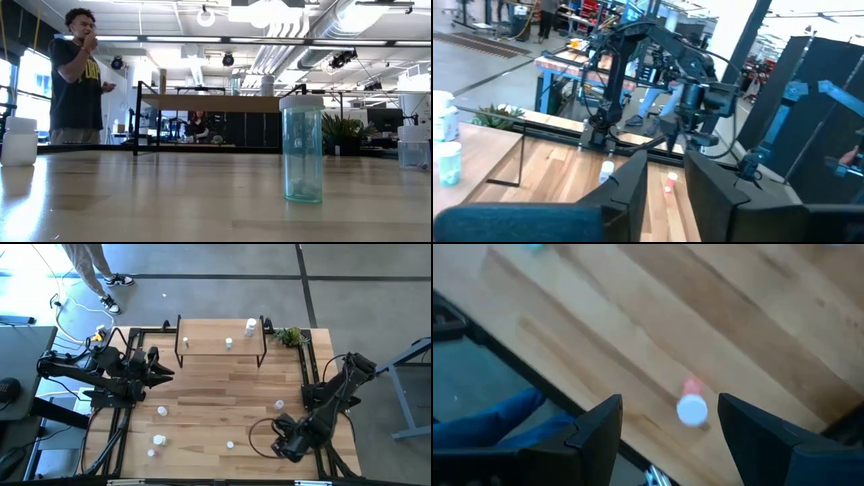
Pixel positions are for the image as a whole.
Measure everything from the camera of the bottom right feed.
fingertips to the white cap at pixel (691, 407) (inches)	4.0
